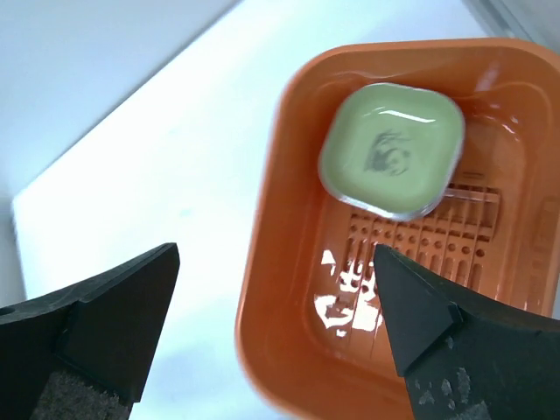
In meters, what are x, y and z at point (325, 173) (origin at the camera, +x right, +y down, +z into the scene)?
(0.046, -0.041, 0.421)

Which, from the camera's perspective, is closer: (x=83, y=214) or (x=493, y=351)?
(x=493, y=351)

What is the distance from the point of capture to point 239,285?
1.897ft

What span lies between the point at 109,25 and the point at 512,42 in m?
0.600

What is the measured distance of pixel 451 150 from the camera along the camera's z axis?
382mm

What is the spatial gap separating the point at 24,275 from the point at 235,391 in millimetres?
675

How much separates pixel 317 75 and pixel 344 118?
0.066 m

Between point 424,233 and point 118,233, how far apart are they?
606mm

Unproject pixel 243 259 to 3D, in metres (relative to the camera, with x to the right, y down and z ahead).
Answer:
(-0.074, 0.087, 0.580)

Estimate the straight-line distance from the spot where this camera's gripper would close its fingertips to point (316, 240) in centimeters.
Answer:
35.4

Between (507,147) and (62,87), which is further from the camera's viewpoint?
(62,87)

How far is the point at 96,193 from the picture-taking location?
77.3 centimetres

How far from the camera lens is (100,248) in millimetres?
746

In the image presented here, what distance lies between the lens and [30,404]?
0.069 metres

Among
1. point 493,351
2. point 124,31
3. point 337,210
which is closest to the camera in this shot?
point 493,351

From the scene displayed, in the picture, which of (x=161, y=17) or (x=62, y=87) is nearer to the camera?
(x=161, y=17)

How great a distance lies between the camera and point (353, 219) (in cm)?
49.1

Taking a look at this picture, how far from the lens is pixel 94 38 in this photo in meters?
0.594

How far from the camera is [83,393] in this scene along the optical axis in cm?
8.2

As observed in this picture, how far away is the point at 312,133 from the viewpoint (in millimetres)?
437

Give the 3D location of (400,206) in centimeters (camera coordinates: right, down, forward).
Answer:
(13.0, -0.1, 39.6)

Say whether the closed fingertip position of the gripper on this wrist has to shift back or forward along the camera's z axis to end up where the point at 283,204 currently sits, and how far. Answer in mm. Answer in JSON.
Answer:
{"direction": "forward", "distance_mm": 264}

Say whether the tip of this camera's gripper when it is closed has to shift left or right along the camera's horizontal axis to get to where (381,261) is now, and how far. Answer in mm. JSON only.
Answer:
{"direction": "right", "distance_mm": 44}

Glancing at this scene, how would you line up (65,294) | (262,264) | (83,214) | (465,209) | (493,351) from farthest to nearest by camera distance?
(83,214), (465,209), (262,264), (65,294), (493,351)

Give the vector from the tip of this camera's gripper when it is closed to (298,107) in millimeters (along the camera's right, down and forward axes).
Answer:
(19, -137, 255)

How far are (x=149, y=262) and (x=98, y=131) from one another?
0.803m

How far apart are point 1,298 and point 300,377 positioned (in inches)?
33.99
